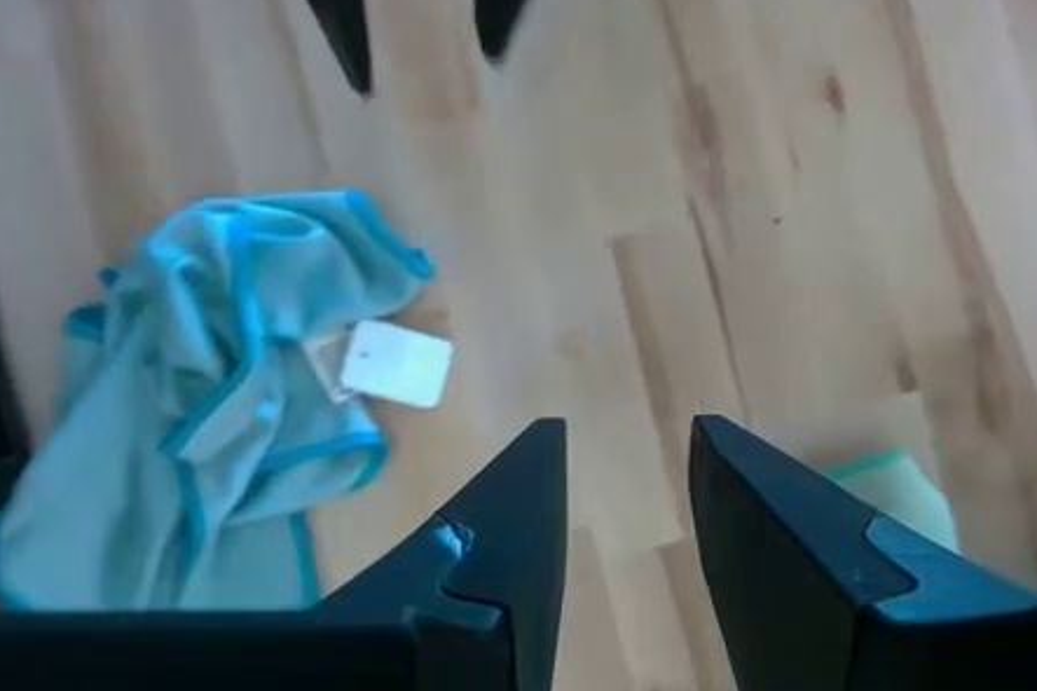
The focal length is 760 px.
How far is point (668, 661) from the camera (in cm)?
38.0
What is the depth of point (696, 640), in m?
0.379
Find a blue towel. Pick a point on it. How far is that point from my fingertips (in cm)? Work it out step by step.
Where the fingertips would meet: at (648, 459), depth ≈ 10.9 cm
Blue towel: at (202, 427), depth ≈ 34.5 cm
Forward = object depth - fingertip depth = 34.5 - 10.9 = 23.6 cm
Right of the fingertips ≈ -18.0 cm
Down from the fingertips ≈ 2.6 cm
Total distance = √(forward² + right² + down²) = √(23.6² + (-18.0)² + 2.6²) = 29.8 cm
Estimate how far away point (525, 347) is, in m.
0.383
